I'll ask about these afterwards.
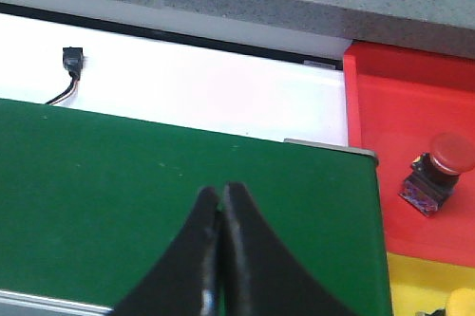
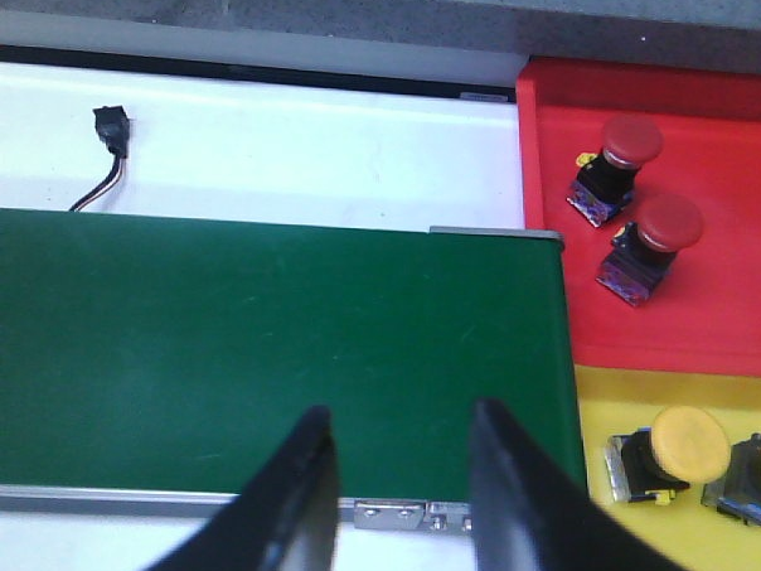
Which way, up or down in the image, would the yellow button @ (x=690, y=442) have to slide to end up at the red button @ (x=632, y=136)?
up

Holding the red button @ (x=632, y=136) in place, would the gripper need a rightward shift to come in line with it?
Yes.

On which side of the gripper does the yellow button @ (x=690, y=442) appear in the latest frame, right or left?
right

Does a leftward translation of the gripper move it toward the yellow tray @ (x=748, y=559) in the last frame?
No.

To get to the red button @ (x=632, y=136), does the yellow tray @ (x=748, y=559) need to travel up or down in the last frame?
up

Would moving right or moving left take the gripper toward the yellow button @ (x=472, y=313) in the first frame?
right

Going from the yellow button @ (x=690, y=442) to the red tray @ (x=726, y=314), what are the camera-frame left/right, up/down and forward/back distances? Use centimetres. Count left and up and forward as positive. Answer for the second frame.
(-7.9, 5.5, 11.9)

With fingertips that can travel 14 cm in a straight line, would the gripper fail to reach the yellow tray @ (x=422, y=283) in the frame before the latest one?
Yes.

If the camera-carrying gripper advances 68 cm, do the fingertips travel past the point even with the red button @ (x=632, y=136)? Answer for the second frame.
Yes.

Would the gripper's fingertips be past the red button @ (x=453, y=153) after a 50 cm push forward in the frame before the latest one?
Yes.

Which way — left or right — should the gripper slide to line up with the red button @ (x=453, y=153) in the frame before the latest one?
right

